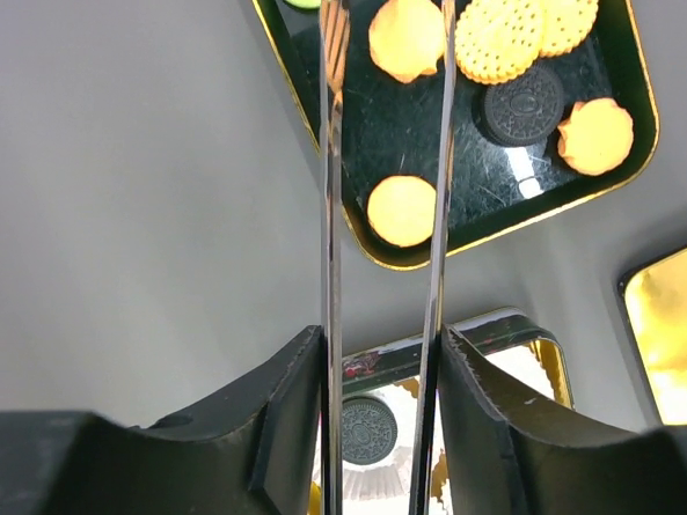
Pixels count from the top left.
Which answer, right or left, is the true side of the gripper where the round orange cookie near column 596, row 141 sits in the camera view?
right
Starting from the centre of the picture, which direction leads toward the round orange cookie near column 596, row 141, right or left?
right
